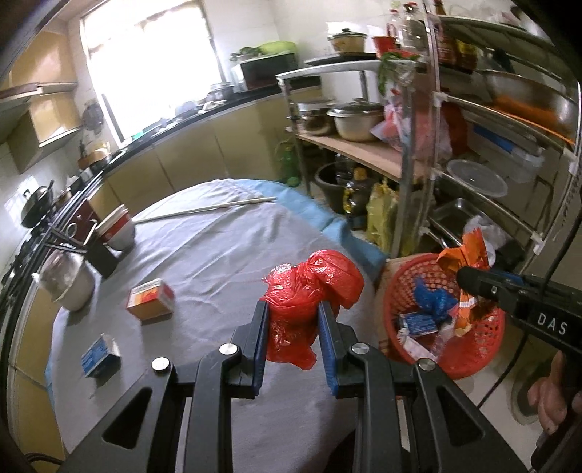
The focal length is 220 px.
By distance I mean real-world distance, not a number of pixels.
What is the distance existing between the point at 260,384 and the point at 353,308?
23.1 centimetres

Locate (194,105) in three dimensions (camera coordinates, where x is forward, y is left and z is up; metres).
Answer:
(1.244, 0.690, 1.031)

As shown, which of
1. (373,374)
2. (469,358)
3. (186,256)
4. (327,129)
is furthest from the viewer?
(327,129)

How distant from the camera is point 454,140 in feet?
1.63

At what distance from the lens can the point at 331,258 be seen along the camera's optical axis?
137 mm

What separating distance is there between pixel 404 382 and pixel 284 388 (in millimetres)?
212

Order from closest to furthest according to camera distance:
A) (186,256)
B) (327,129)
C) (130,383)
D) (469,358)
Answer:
(130,383), (469,358), (186,256), (327,129)

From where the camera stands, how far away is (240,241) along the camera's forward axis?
43.6 cm

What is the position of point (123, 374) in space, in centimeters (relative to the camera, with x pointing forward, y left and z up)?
(26.5, 29.3, -21.8)

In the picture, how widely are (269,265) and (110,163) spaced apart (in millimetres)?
1587

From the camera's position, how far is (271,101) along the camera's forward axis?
1.32m

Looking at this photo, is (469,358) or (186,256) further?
(186,256)

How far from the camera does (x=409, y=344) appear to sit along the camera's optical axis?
0.33 metres

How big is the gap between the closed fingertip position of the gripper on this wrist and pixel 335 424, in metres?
0.18

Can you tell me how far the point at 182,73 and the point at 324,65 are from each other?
1.73 metres

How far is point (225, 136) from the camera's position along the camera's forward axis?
1.36 meters

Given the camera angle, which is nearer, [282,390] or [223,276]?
[282,390]

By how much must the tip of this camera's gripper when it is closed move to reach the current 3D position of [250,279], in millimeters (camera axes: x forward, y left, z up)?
(232, 65, -14)

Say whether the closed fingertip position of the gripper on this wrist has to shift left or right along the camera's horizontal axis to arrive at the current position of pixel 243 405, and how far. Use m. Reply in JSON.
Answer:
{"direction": "left", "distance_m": 0.058}

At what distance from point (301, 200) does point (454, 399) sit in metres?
0.47

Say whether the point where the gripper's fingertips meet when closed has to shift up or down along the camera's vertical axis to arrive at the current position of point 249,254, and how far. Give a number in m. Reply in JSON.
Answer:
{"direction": "up", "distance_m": 0.027}

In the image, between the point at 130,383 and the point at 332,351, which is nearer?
the point at 332,351

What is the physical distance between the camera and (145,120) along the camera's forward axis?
148.5cm

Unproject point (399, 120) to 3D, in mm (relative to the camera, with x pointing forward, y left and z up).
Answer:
(496, -307, 363)

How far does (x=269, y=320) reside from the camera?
117 mm

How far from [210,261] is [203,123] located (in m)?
1.28

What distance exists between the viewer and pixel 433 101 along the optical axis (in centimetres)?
32.3
